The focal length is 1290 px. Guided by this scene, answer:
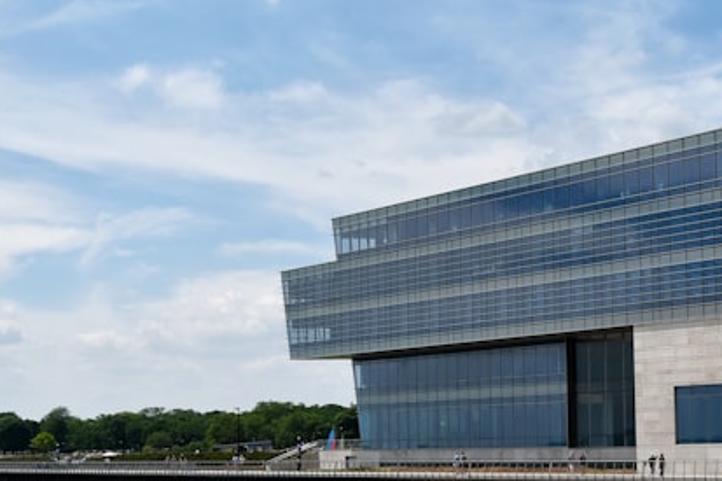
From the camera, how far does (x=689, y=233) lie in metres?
71.2

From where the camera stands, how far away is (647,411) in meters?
70.8

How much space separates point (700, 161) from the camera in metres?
70.9

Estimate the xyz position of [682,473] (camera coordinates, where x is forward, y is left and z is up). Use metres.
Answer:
(66.36, -16.95, -12.27)

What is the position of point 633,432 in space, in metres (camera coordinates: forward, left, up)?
(76.46, -16.45, -11.61)

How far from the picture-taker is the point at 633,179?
247 feet

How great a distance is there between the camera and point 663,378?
7000 cm

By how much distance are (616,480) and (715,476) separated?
5054mm

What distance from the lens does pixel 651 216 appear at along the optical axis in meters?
74.0

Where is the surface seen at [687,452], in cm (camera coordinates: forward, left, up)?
(6761, -1754, -1136)

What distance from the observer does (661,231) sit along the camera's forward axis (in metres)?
73.0

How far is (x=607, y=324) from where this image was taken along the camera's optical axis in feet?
250

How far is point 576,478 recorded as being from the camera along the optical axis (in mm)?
66287
